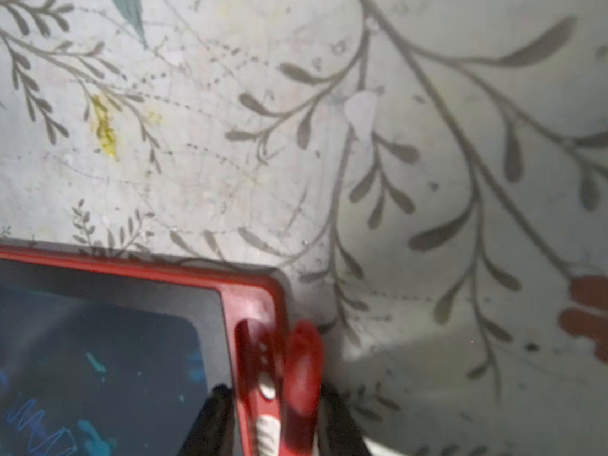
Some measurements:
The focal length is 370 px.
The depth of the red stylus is 3.3 inches.
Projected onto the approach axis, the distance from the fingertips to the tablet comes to 1.1 inches.
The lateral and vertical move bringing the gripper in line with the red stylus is 0.2 inches right and 0.6 inches up.
